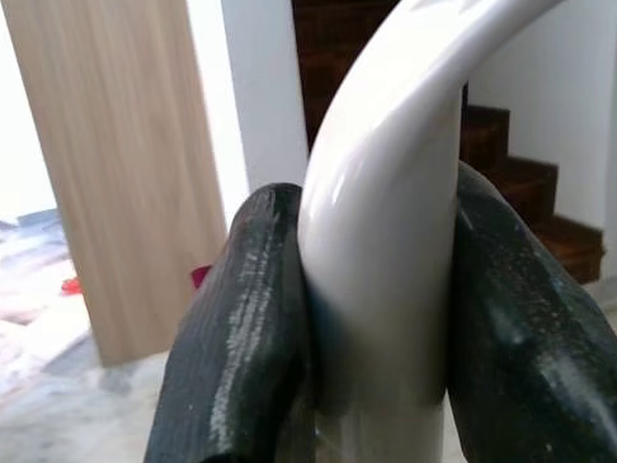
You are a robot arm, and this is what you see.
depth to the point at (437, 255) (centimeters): 6.5
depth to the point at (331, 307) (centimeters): 6.7
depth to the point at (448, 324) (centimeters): 7.1
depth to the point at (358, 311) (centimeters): 6.6
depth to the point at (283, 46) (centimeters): 92.7
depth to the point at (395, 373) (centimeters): 7.2
